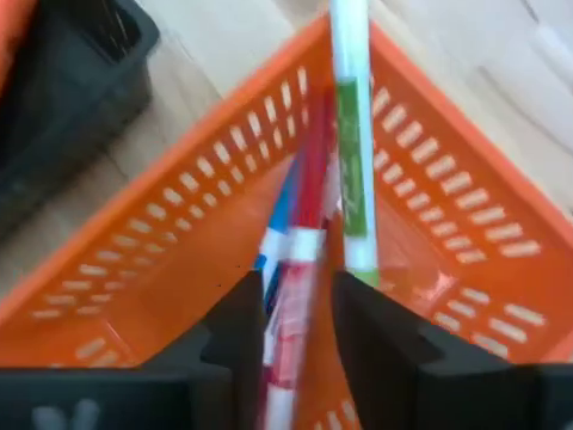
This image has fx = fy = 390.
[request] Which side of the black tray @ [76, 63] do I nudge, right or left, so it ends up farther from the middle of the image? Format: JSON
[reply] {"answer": "right"}
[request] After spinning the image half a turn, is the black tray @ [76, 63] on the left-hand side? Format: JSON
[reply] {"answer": "no"}
